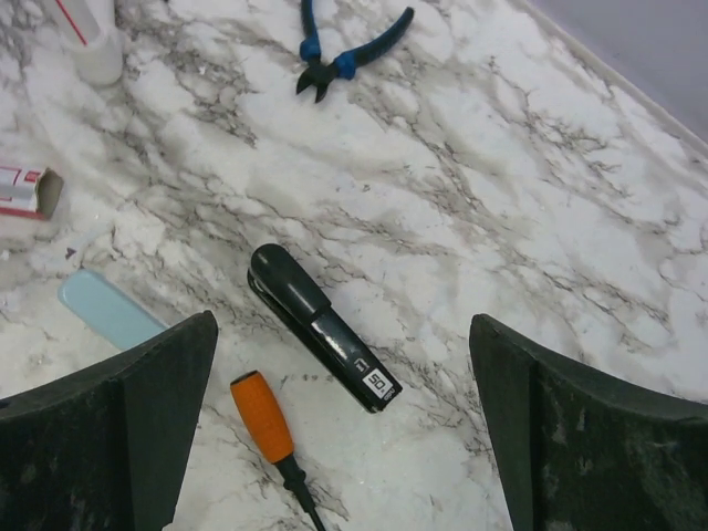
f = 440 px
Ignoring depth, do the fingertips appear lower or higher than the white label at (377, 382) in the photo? Higher.
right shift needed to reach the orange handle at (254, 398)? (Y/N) N.
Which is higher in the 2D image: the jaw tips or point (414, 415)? The jaw tips.
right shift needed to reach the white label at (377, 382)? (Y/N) Y.
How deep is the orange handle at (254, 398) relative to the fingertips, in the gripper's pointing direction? 45 mm.
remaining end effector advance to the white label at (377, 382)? 56 mm.
